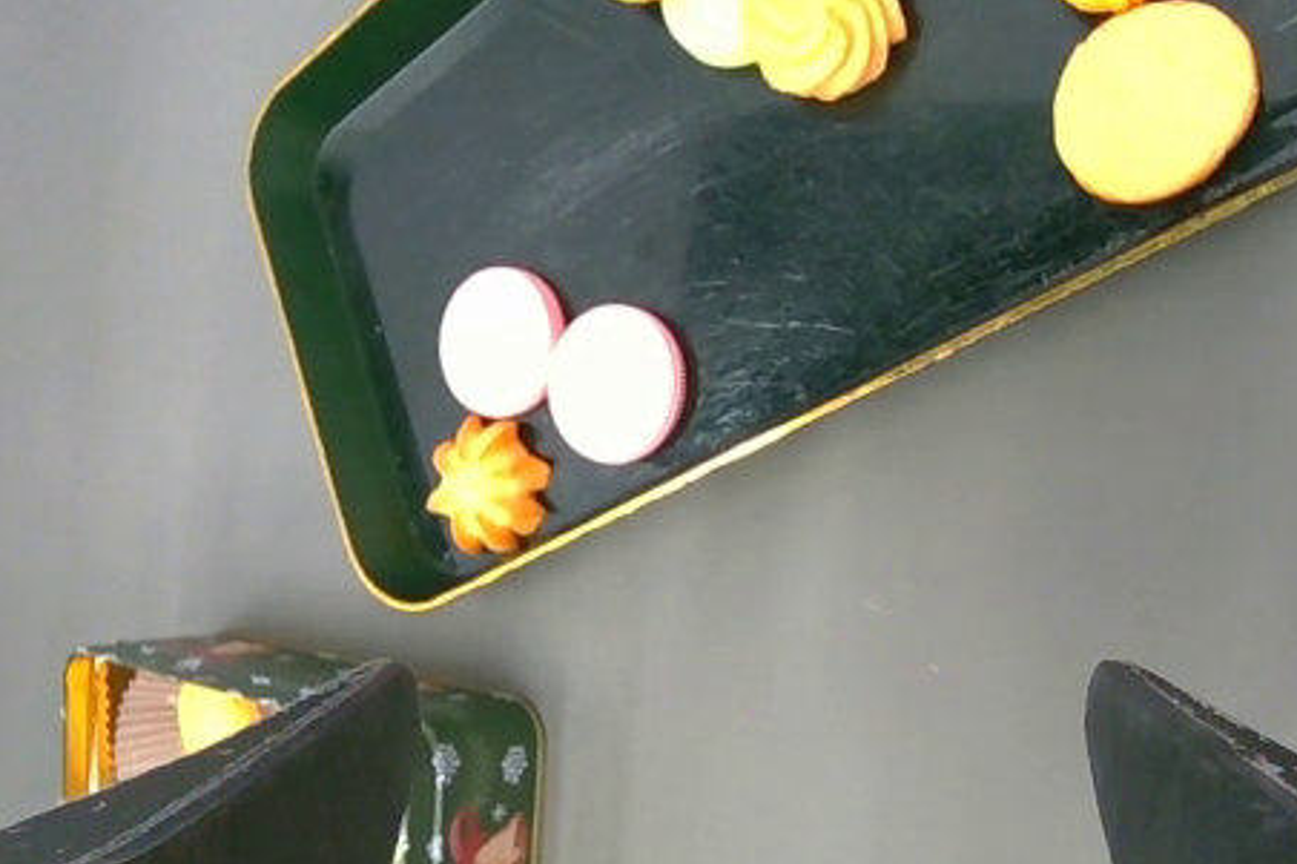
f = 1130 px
I'm wondering whether the round orange cookie near x=1163, y=87 is less wide than 2 centimetres. True or false?
Answer: False
depth from camera for the orange patterned cookie near x=824, y=15
Answer: Estimated at 27.0 centimetres.
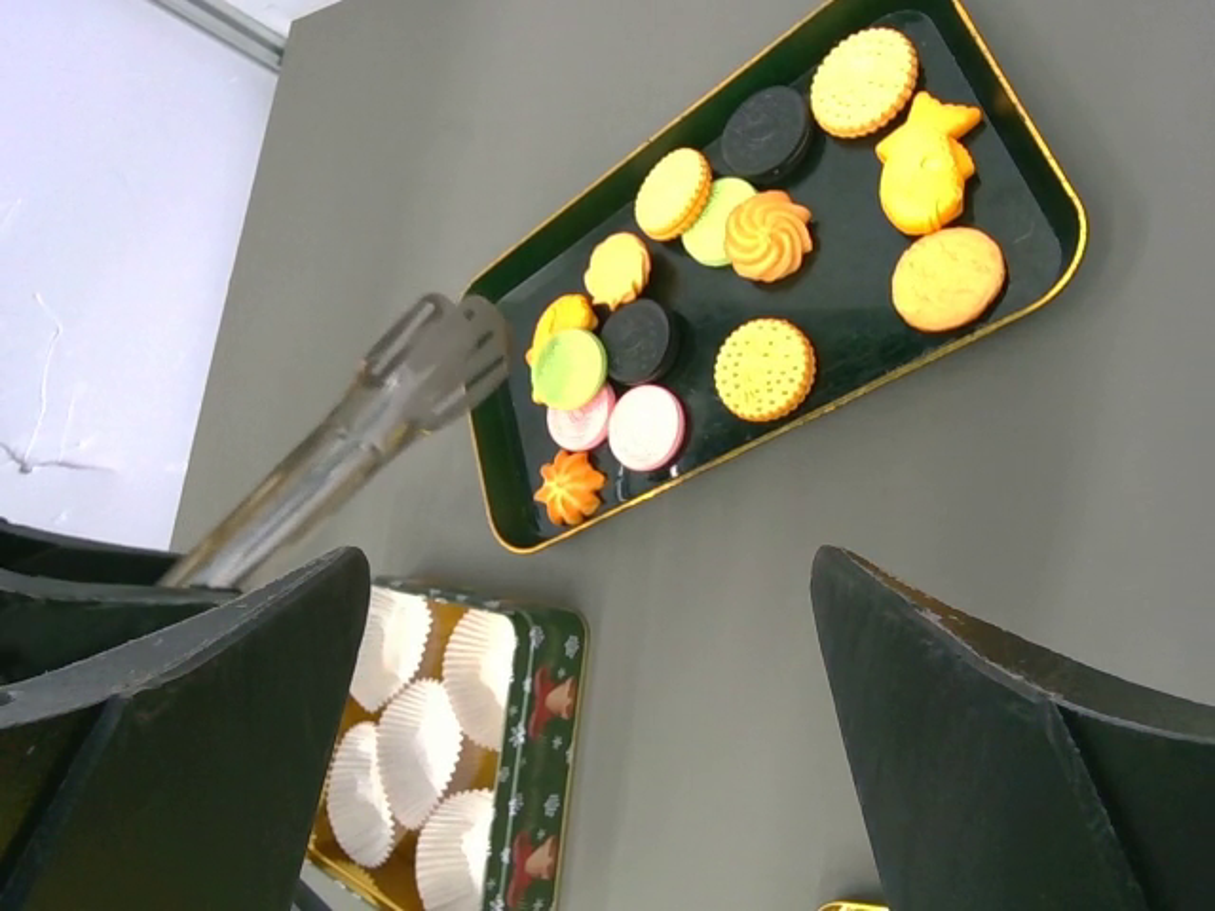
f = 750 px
depth from camera for the orange cookie near x=769, y=241
Answer: Estimated at 34.1 centimetres.
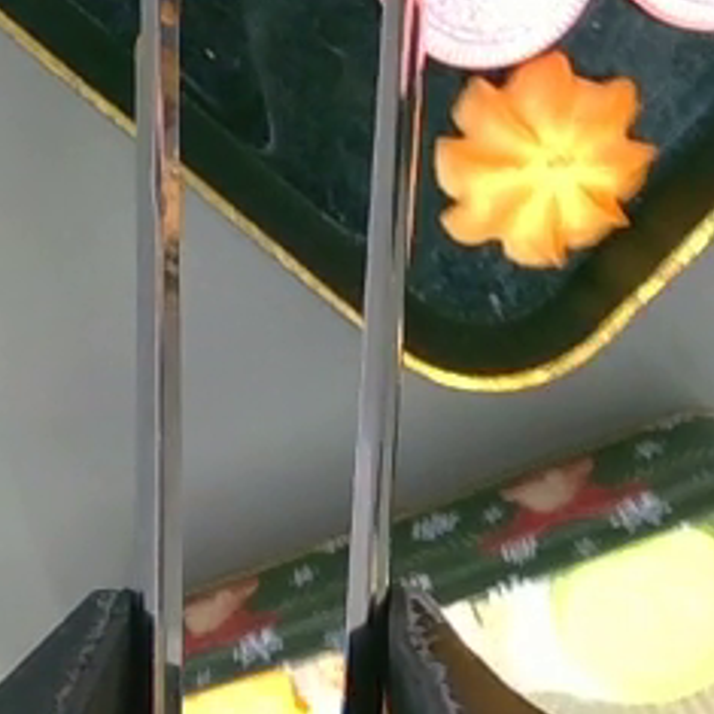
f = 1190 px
depth from camera for the orange flower cookie near x=542, y=174
Answer: Estimated at 24.0 centimetres.
